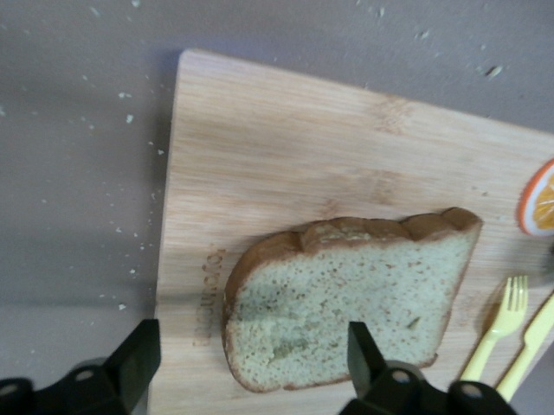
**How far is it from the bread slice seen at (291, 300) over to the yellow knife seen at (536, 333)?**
0.227 m.

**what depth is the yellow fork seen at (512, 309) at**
0.233 m.

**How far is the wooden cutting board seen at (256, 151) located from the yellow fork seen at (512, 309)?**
0.215 m.

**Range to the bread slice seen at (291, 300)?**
0.174 m.

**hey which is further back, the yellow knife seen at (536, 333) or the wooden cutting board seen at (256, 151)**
The yellow knife.

